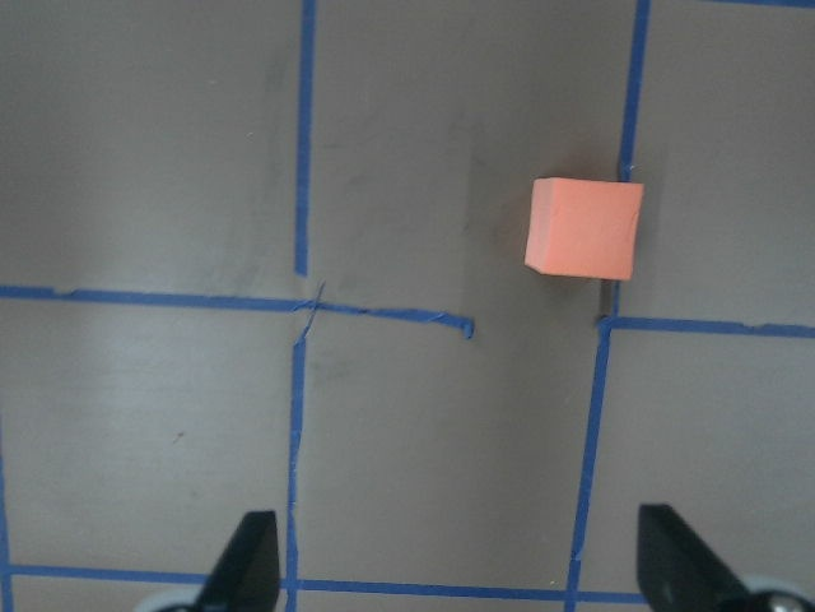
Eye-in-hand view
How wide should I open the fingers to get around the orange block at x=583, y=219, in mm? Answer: 72 mm wide.
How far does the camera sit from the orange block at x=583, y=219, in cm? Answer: Close to 38.4 cm.
